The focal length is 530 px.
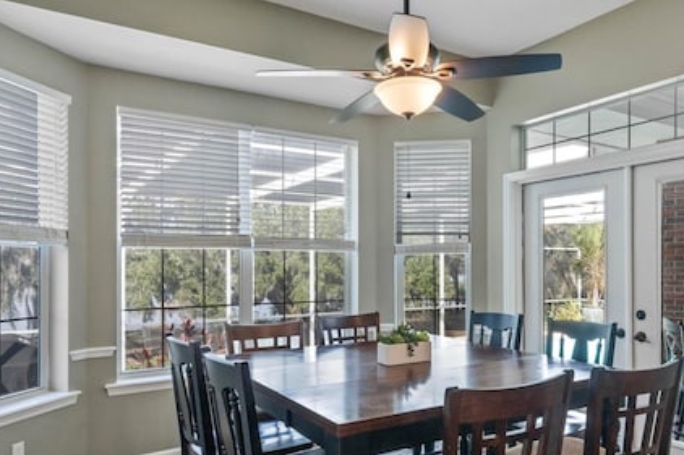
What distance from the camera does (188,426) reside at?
2347 millimetres

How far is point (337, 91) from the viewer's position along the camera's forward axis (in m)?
4.18

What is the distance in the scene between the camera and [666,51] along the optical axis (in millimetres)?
3216

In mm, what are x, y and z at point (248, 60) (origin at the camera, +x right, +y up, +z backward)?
(-591, 1075, -3646)

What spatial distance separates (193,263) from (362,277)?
1398 mm

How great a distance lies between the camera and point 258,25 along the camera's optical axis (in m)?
3.58

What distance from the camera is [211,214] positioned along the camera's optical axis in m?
4.13

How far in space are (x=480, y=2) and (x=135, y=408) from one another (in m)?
3.57

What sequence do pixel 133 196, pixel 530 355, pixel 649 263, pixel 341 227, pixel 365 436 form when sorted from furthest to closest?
1. pixel 341 227
2. pixel 133 196
3. pixel 649 263
4. pixel 530 355
5. pixel 365 436

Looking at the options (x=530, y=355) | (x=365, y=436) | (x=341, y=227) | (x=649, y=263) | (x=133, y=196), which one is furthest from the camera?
(x=341, y=227)

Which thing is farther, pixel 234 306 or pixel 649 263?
pixel 234 306

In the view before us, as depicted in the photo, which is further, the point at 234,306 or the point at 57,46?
the point at 234,306

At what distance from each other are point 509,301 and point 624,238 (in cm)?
111

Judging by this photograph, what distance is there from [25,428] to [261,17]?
2853 millimetres

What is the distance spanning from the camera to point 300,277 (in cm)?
447

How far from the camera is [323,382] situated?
218cm

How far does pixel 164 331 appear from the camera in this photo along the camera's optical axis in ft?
12.9

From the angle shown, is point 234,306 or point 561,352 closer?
point 561,352

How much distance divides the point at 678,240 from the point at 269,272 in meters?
2.94

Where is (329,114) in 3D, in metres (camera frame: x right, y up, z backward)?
(-0.09, 0.95, -4.65)

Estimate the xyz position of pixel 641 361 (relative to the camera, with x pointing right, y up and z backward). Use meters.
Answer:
(1.98, -0.89, -3.32)

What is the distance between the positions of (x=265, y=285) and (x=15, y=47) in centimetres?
217

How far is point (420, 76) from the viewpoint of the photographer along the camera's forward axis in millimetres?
2346
